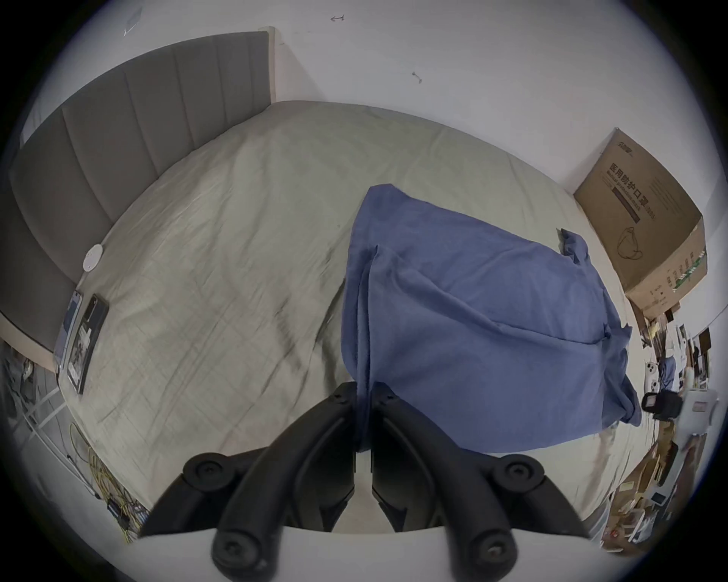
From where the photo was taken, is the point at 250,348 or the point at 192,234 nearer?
the point at 250,348

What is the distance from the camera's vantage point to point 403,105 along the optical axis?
1.259 ft

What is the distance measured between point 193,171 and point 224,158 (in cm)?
12.6

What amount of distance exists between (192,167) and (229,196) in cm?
32.8

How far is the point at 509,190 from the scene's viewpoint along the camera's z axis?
9.93 inches

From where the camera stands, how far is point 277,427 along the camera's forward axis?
0.549ft

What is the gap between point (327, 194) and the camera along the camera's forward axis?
271 millimetres

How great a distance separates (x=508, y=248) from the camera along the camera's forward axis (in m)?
0.204

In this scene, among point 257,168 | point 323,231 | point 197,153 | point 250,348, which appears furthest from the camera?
point 197,153

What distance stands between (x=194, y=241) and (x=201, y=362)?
203 mm

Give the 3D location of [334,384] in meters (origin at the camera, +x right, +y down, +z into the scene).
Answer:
(-0.027, 0.083, 0.182)

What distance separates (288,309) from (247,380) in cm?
8.7

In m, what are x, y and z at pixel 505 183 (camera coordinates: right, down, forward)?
(0.218, -0.167, 0.259)

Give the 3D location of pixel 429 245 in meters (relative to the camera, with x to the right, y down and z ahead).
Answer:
(0.064, -0.046, 0.201)

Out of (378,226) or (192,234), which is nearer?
(378,226)

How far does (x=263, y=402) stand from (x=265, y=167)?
1.218 ft

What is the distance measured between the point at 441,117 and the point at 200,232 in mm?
529

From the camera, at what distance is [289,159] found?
321mm

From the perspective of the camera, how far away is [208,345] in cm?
20.5

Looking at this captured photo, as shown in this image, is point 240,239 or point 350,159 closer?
point 240,239

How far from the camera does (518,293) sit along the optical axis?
18.1cm

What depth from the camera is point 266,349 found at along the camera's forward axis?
7.83 inches

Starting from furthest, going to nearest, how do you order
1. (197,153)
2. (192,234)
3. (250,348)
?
(197,153) → (192,234) → (250,348)
